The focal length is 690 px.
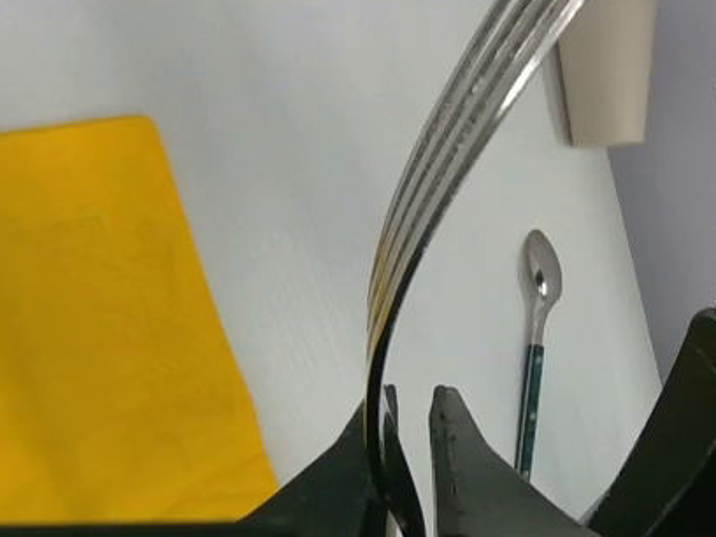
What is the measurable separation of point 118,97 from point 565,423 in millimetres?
429

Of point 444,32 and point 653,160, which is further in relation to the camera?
point 653,160

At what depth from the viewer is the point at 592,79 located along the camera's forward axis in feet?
1.917

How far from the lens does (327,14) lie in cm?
44.6

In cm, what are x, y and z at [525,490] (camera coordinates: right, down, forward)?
(2.2, 2.9, 8.6)

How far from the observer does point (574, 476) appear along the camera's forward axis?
574 millimetres

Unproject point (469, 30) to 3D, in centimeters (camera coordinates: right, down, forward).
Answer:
(8.7, -18.3, 53.5)

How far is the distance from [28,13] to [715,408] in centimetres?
33.5

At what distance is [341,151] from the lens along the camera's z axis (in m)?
0.444

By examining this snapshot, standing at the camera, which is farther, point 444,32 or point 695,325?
point 444,32

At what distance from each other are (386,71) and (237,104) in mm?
123

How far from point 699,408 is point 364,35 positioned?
38.5 cm

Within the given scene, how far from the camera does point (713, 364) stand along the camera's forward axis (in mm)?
131

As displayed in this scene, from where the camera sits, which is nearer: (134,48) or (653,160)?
(134,48)

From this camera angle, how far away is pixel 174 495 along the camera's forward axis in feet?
1.154

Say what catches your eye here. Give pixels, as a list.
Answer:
- fork (455, 121)

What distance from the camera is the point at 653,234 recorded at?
2.271 ft

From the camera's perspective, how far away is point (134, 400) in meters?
0.345
